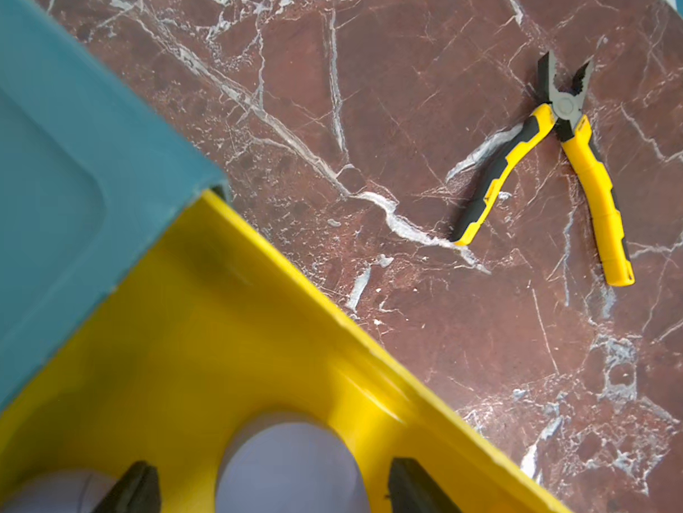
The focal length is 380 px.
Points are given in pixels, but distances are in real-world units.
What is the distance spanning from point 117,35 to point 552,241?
0.376 meters

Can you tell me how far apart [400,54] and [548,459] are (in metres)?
0.310

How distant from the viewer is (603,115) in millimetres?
357

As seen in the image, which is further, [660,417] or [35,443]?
[660,417]

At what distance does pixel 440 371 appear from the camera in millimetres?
296

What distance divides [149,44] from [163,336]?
0.873 ft

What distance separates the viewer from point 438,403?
0.072 meters

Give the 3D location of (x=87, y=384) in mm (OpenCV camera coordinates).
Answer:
(-77, 37, 102)

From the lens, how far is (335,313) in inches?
2.62

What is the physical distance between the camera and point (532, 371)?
312 mm

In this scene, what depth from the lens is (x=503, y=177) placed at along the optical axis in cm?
31.1

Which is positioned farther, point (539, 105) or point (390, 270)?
point (539, 105)

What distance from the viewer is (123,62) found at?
0.893ft

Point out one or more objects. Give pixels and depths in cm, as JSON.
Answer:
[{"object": "lilac case", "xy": [294, 509], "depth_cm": 9.0}]

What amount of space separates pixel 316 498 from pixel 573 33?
406 mm

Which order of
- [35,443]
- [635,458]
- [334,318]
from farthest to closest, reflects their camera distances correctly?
[635,458]
[35,443]
[334,318]

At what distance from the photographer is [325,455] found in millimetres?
96

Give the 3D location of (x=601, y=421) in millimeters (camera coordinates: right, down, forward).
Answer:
(187, 115, 318)
